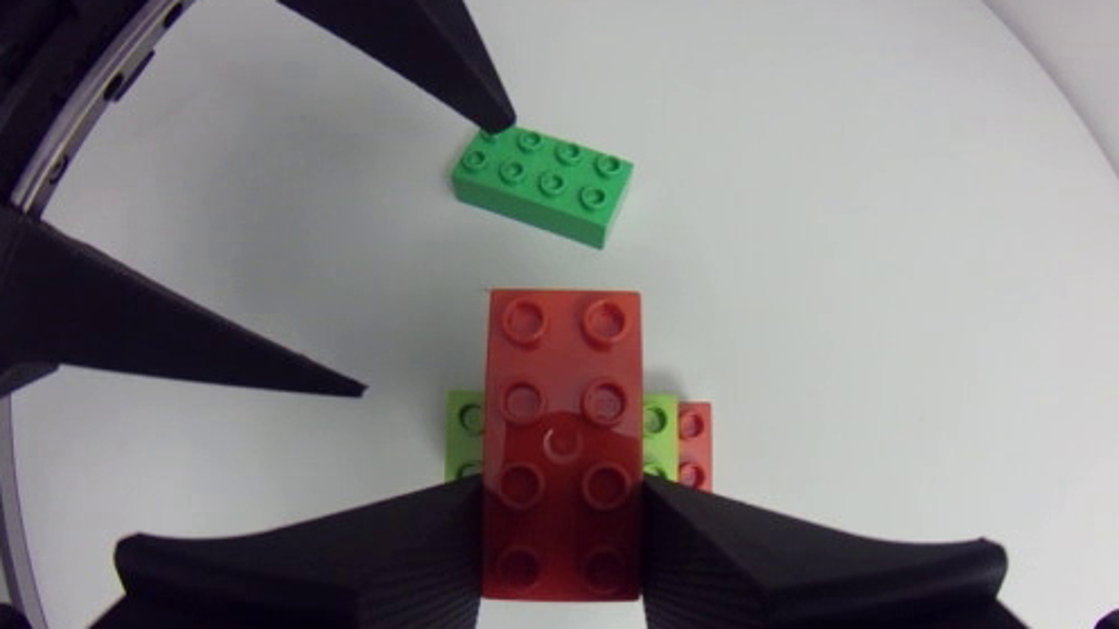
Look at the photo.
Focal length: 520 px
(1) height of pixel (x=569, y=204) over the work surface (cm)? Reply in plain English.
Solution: Its height is 2.0 centimeters.
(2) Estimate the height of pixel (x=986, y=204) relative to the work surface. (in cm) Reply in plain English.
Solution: It's 0.0 centimeters up.
